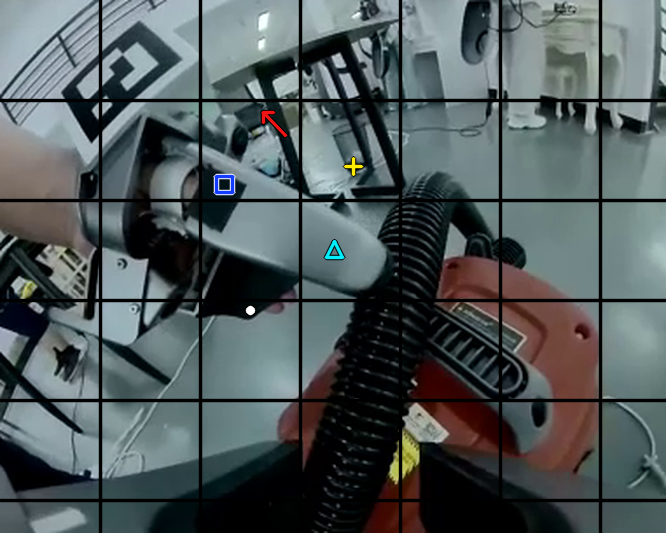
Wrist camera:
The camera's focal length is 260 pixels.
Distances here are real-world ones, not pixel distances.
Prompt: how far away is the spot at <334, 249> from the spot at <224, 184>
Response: My estimate is 2.0 inches.

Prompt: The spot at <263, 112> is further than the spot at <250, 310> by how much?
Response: Roughly 107.6 inches.

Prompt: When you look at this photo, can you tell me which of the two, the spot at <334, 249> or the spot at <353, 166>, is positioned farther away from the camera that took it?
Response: It's the spot at <353, 166>.

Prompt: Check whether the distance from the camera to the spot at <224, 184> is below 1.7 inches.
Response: No.

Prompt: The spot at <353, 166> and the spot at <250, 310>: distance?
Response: Roughly 69.1 inches in a straight line.

